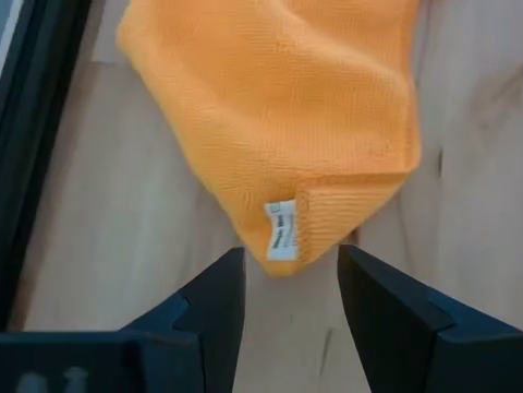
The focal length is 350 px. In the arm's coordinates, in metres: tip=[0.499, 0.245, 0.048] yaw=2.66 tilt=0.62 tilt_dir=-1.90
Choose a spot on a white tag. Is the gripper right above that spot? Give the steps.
White tag: pixel (279, 209)
Spot straight below the gripper: (291, 269)
Gap right in the image: about -0.004 m
Gap up in the image: about 0.024 m
Image right, in the arm's axes = (cos(yaw), sin(yaw)) = (cos(2.66), sin(2.66)) = (-0.886, 0.463)
Image up, in the arm's axes = (-sin(yaw), cos(yaw)) = (-0.463, -0.886)
Move = gap right * image right + gap up * image up = -0.004 * (-0.886, 0.463) + 0.024 * (-0.463, -0.886) = (-0.008, -0.023) m
New position = tip + move = (0.499, 0.245) + (-0.008, -0.023) = (0.491, 0.222) m
Distance to move = sqrt((-0.008)^2 + (-0.023)^2) = 0.024 m
Lined up (within 0.02 m)? 0.024 >= 0.02, so no
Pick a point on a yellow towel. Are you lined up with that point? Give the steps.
Yellow towel: pixel (277, 75)
Spot straight below the gripper: (291, 269)
Gap right in the image: about -0.004 m
Gap up in the image: about 0.081 m
Image right, in the arm's axes = (cos(yaw), sin(yaw)) = (cos(2.66), sin(2.66)) = (-0.886, 0.463)
Image up, in the arm's axes = (-sin(yaw), cos(yaw)) = (-0.463, -0.886)
Move = gap right * image right + gap up * image up = -0.004 * (-0.886, 0.463) + 0.081 * (-0.463, -0.886) = (-0.034, -0.074) m
New position = tip + move = (0.499, 0.245) + (-0.034, -0.074) = (0.465, 0.171) m
Distance to move = sqrt((-0.034)^2 + (-0.074)^2) = 0.081 m
Lined up (within 0.02 m)? 0.081 >= 0.02, so no
